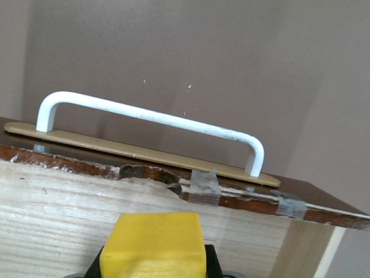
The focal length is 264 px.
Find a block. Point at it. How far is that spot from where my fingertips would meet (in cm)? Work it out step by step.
Where the fingertips would meet: pixel (157, 257), depth ≈ 16.4 cm
Block: pixel (153, 272), depth ≈ 12.5 cm
Ahead = object depth - fingertip depth = 12.5 - 16.4 = -3.9 cm
Right of the fingertips ≈ 0.1 cm
Down from the fingertips ≈ -0.7 cm
Straight-line distance = √(ahead² + right² + down²) = √((-3.9)² + 0.1² + (-0.7)²) = 4.0 cm
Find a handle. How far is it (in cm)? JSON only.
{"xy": [151, 116], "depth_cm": 18.3}
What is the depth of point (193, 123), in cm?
18.8
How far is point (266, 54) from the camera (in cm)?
31.7
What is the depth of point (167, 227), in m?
0.150
